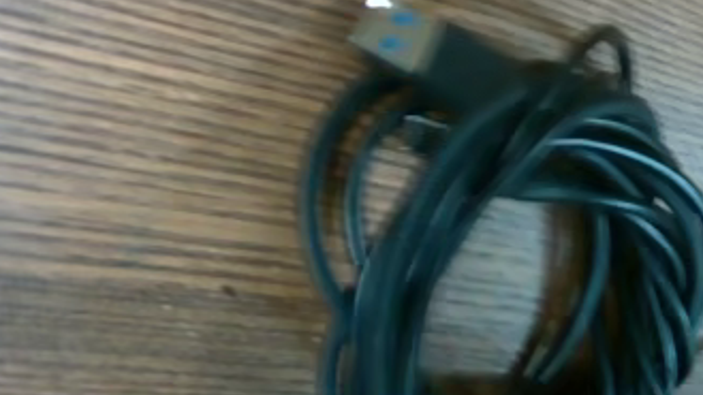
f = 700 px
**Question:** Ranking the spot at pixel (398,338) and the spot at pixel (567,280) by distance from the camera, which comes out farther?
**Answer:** The spot at pixel (567,280).

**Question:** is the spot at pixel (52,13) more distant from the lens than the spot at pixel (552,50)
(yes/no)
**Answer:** No.

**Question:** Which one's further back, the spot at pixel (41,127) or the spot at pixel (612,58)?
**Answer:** That's the spot at pixel (612,58).

